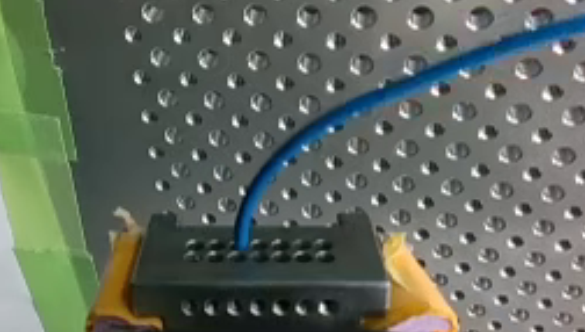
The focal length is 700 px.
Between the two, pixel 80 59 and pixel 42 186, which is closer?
pixel 80 59

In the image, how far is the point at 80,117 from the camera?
30.6 cm

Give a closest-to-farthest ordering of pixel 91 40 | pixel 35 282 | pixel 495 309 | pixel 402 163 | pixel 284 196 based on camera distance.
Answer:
pixel 91 40
pixel 402 163
pixel 284 196
pixel 495 309
pixel 35 282

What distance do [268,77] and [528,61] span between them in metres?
0.098

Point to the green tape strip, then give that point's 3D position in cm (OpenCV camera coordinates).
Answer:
(15,126), at (-12.7, -1.8, 31.4)

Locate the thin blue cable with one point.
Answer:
[402,87]

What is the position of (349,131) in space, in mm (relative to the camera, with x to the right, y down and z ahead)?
(24, -15, 293)

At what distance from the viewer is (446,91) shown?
27.7 centimetres

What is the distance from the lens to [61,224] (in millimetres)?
353

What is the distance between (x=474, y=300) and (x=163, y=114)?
0.582 ft

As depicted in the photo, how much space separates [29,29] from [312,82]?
4.62 inches

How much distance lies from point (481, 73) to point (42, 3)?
17.2 cm

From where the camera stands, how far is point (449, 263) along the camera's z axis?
0.337 metres

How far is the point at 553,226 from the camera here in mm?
315

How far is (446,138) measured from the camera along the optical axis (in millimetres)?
289

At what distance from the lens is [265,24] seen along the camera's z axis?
264 millimetres

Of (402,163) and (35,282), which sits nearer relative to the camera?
(402,163)

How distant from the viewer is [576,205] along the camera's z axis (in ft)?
0.998

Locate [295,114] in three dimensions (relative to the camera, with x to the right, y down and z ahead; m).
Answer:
(0.001, -0.021, 0.290)
